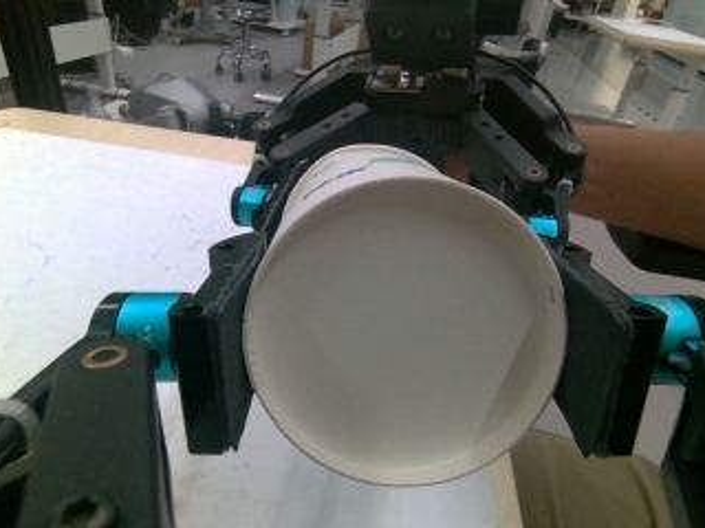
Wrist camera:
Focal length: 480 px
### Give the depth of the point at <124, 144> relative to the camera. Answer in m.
It's about 0.530 m away.

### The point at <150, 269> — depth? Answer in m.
Roughly 0.344 m from the viewpoint.

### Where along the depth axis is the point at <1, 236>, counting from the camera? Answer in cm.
About 35.5 cm.

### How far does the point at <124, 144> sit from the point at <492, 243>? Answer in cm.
~54.5 cm

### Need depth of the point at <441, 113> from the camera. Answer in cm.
Depth: 19.8 cm.

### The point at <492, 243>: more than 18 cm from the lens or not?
no

